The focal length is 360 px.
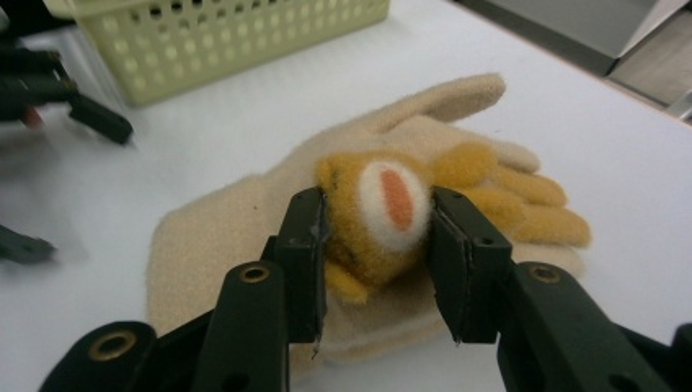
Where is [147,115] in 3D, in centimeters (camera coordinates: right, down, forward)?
(-16.5, -6.7, 29.5)

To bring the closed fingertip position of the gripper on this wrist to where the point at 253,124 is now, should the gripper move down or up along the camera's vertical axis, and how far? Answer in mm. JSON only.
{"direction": "up", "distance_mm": 64}

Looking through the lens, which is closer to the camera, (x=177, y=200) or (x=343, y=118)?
(x=177, y=200)

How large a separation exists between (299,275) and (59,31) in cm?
43.7

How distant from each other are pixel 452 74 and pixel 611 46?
4.941ft

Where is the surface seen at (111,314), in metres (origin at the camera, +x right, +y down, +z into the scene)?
(-0.133, 0.067, 0.200)

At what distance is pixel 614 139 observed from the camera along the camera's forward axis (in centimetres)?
29.4

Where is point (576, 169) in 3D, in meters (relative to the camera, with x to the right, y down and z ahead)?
(0.179, -0.021, 0.273)

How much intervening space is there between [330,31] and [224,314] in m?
0.352

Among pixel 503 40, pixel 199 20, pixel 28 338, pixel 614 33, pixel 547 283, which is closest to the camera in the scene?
pixel 547 283

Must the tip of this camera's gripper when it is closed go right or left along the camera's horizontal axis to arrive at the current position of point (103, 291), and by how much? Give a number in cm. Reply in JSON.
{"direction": "left", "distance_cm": 15.1}

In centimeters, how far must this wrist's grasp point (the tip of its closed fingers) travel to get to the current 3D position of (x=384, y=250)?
1.9

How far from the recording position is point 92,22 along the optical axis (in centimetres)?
23.8

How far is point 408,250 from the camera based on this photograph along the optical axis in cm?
9.7

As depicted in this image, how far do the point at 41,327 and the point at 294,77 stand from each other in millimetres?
257

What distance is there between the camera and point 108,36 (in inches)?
9.78

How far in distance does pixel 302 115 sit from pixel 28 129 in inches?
8.51

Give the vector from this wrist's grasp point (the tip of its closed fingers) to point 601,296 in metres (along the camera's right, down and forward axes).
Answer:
(0.147, 0.055, 0.102)

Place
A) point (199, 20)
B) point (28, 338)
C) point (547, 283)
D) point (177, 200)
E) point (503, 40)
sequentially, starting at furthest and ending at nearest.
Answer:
point (503, 40), point (199, 20), point (177, 200), point (28, 338), point (547, 283)

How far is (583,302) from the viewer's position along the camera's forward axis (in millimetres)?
63

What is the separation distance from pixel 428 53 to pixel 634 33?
1492mm

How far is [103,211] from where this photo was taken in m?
0.239

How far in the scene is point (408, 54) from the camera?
14.02 inches

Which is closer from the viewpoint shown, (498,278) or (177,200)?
(498,278)

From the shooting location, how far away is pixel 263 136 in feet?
0.931

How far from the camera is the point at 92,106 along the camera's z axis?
25.0cm

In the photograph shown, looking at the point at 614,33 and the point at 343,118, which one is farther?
the point at 614,33
